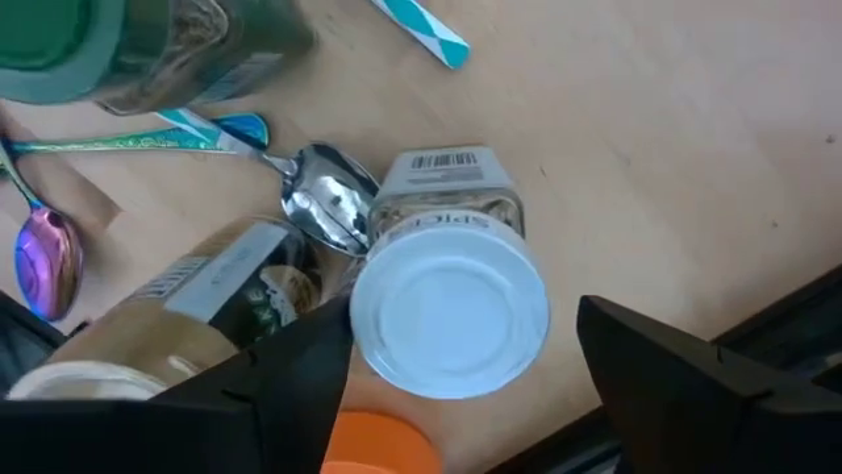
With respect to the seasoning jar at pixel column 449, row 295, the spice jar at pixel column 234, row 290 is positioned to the left in the frame.
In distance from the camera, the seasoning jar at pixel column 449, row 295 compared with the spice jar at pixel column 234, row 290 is closer.
